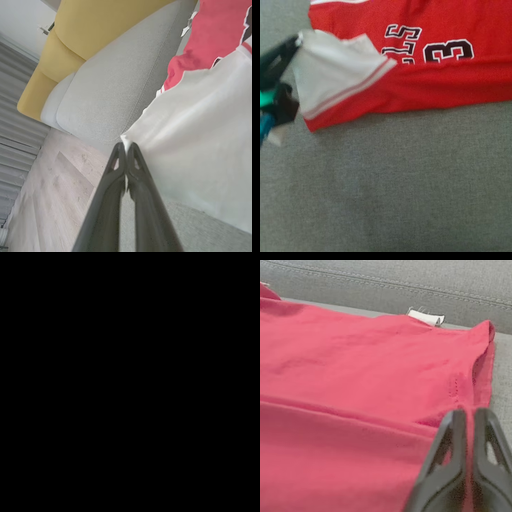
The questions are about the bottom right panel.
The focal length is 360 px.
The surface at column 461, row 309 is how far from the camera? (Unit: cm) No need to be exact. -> about 43 centimetres
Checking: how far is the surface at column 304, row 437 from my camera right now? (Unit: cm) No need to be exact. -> about 18 centimetres
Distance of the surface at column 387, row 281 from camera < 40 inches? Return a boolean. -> true
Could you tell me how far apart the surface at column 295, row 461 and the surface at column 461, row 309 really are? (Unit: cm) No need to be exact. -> about 32 centimetres
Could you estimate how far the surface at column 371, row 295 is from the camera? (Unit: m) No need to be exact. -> about 0.47 metres
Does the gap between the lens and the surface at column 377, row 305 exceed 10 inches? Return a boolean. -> true
